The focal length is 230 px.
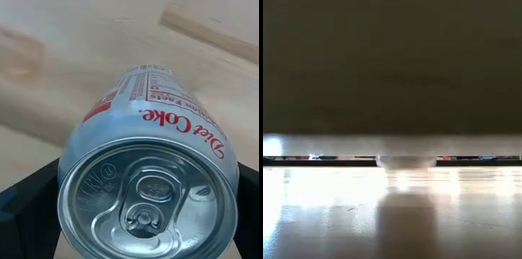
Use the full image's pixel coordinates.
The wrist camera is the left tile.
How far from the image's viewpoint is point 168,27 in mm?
178

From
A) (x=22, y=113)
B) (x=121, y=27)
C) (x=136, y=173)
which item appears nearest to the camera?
(x=136, y=173)

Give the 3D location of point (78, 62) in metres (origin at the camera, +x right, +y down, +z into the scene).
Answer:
(-0.043, -0.056, 0.196)

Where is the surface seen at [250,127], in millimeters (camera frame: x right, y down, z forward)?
(106, -2, 207)

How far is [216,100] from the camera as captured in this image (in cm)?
19.9

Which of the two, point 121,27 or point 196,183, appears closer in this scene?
point 196,183

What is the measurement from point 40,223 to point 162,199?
0.039 meters

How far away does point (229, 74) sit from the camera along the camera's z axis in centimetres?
18.9

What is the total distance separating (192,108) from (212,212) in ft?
0.115

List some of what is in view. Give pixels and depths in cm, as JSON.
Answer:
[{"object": "silver Diet Coke can", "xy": [147, 179], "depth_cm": 7.1}]

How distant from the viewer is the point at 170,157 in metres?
0.070

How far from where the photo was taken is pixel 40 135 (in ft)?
0.749

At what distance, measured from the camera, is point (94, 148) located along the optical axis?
6.9 cm

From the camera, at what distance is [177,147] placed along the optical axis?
68mm

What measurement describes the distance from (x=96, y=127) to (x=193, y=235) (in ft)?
0.153

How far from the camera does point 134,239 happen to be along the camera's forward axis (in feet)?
0.245

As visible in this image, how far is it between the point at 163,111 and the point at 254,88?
0.497ft
